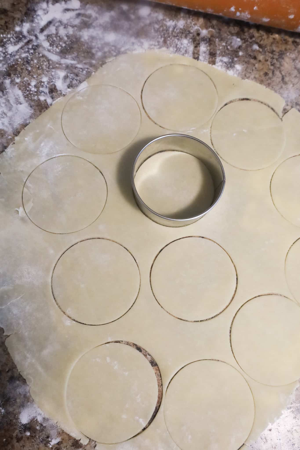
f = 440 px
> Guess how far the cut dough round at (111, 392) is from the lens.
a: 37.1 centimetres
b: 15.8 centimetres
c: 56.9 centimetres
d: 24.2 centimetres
a
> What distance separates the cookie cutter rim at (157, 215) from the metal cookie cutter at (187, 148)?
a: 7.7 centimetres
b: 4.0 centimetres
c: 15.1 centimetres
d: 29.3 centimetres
a
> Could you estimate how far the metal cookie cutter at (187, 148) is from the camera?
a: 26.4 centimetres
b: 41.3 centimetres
b
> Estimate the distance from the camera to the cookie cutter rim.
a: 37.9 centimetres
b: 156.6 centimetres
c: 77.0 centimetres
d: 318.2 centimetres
a
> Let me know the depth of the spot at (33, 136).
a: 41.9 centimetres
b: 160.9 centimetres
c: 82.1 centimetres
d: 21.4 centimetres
a
